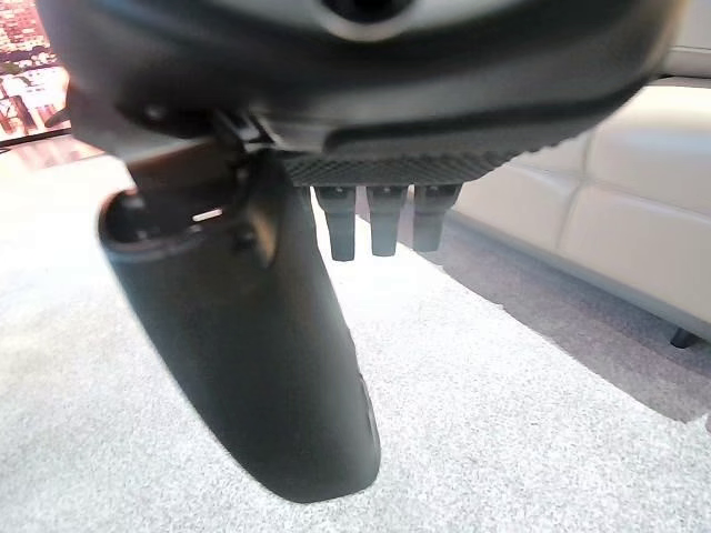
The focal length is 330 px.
Operator: From this vantage point, how far off is the surface at (306,481) in cm?
Robot: 8.6 centimetres
Operator: The surface at (426,432) and the surface at (397,335): which one is nearer to the camera?
Robot: The surface at (426,432)
Operator: How far away does the surface at (44,362) sit from the point where this was shot in cm?
Robot: 67.8 centimetres
Operator: Find the depth of the surface at (657,225). (in cm)
Robot: 44.2 centimetres
Operator: Compute the depth of the surface at (336,374) in camera coordinates. (in cm)
Robot: 8.3 centimetres
